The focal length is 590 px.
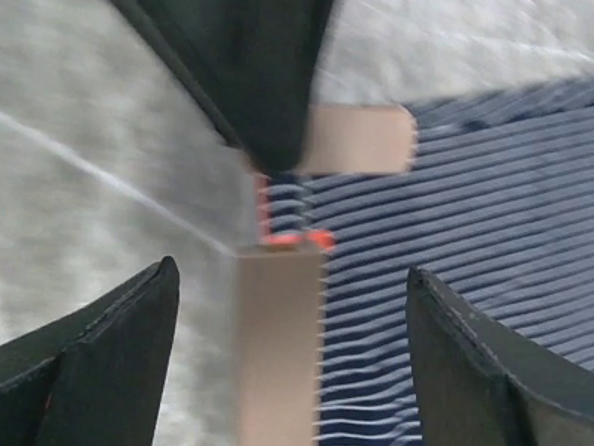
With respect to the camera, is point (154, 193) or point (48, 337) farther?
point (154, 193)

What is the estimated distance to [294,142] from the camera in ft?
0.543

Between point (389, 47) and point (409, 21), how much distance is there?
17 millimetres

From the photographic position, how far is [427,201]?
0.283 meters

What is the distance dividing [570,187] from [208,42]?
225mm

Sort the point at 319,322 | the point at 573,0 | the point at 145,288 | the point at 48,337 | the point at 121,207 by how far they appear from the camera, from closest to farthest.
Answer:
the point at 48,337 → the point at 145,288 → the point at 319,322 → the point at 121,207 → the point at 573,0

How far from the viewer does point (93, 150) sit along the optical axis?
0.852ft

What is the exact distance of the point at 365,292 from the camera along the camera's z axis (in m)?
0.275

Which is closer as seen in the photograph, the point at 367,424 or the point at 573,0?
the point at 367,424

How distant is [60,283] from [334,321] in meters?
0.122

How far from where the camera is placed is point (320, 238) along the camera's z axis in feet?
0.892

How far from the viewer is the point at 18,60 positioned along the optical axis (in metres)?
0.255

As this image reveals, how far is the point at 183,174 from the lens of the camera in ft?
0.874

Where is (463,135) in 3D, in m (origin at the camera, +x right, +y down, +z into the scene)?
(0.082, -0.043, 0.287)

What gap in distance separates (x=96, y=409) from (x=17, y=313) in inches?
7.00

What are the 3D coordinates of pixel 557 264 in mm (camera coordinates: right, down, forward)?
(133, 21, 294)

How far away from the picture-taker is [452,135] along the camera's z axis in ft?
0.938

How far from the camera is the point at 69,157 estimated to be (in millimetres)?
258

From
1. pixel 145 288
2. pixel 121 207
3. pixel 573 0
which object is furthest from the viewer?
pixel 573 0

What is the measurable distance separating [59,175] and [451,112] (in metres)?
0.185

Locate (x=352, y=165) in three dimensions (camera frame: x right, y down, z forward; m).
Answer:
(0.017, -0.018, 0.180)

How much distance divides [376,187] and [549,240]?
0.096 m

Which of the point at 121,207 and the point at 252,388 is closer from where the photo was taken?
the point at 252,388
